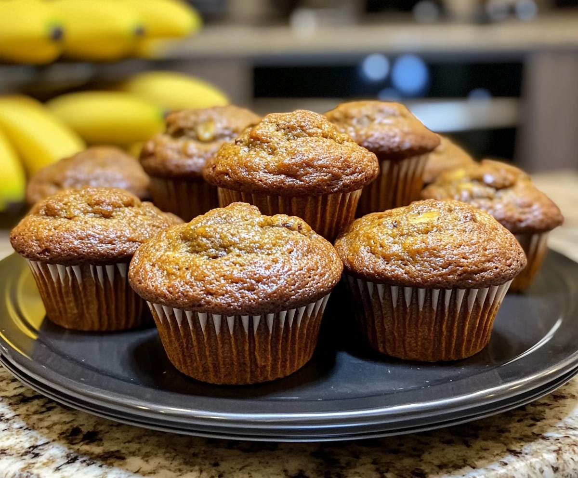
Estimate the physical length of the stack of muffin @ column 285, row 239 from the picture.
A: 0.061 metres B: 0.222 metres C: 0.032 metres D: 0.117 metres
B
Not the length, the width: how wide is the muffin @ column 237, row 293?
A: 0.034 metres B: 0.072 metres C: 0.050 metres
B
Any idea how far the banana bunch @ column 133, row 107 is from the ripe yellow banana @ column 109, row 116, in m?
0.019 metres
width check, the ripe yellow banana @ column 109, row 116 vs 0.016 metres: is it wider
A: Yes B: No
A
